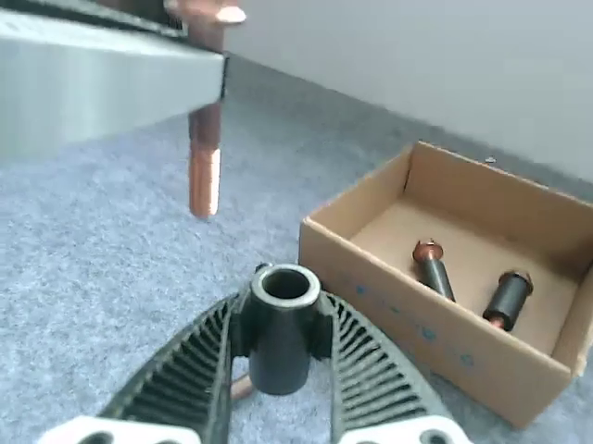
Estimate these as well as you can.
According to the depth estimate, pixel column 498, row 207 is 13 in from the camera.
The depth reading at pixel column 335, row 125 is 19 in.
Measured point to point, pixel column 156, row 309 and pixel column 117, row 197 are 5 in apart.
